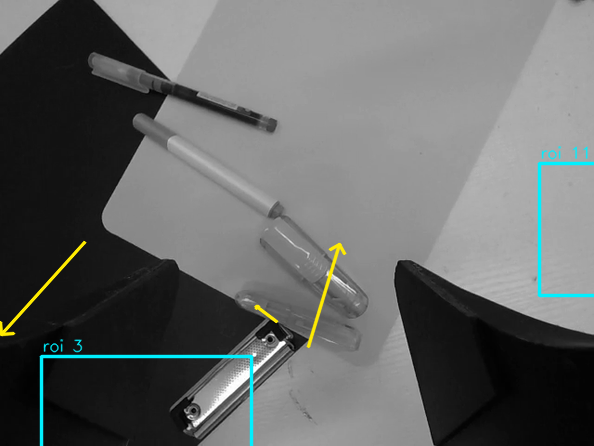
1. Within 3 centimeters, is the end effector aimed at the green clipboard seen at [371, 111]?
No
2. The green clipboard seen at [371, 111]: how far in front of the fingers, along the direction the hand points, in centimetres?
14.4 centimeters
